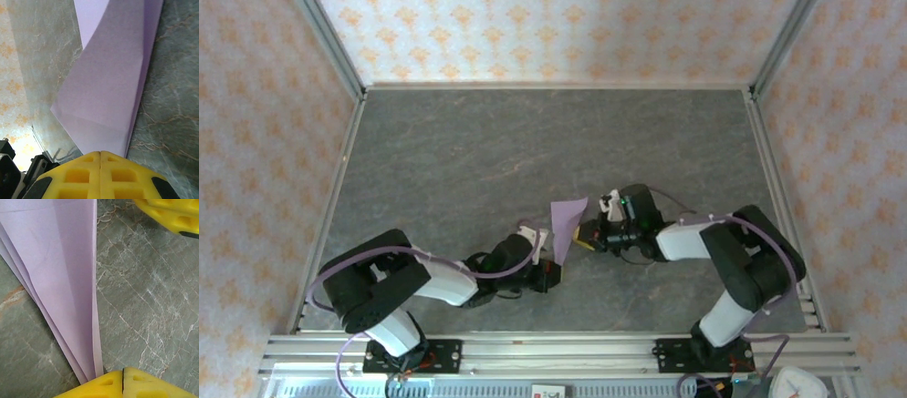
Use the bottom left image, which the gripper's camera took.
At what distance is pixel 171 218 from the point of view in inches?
3.52

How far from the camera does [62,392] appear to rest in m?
0.084

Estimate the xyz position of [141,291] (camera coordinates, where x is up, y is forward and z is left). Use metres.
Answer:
(0.004, 0.117, -0.024)

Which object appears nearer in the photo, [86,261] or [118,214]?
[86,261]

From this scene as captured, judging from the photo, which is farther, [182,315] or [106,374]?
[182,315]

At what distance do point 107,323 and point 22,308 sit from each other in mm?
39

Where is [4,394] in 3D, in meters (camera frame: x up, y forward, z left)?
(-0.033, 0.074, 0.032)

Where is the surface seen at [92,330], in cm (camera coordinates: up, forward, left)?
(-1.4, 9.3, 0.3)

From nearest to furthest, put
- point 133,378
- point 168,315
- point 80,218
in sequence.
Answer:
point 133,378, point 80,218, point 168,315

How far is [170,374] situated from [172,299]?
46 millimetres

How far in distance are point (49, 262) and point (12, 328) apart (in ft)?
0.097

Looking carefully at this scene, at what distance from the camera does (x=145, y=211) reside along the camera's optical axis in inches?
3.47

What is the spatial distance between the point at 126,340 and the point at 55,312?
0.040 meters

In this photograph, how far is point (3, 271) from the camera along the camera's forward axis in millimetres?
81

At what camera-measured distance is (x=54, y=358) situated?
0.277ft

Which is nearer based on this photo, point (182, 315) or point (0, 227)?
point (0, 227)

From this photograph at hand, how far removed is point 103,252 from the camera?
0.351ft

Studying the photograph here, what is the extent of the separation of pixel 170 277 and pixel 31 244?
8.8cm

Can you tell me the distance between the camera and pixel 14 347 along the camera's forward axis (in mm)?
78

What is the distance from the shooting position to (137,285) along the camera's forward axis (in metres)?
0.116

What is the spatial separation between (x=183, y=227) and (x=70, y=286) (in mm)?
60

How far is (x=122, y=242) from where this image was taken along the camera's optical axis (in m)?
0.115

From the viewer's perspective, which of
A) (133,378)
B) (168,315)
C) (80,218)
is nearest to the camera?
(133,378)
